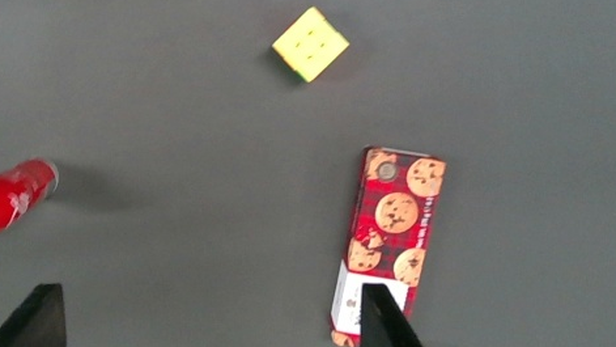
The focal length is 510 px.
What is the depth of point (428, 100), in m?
0.595
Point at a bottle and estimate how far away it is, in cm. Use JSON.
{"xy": [1, 198], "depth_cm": 49.4}
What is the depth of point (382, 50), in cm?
58.7
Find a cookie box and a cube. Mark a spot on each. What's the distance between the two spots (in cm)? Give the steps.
Cookie box: at (399, 187), depth: about 56.7 cm
Cube: at (309, 43), depth: about 53.1 cm
Difference across the image: about 18.9 cm
Depth difference = 56.7 - 53.1 = 3.6 cm
Total distance = sqrt(difference across the image^2 + depth difference^2) = sqrt(18.9^2 + 3.6^2) = 19.2 cm
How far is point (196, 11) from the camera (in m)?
0.583
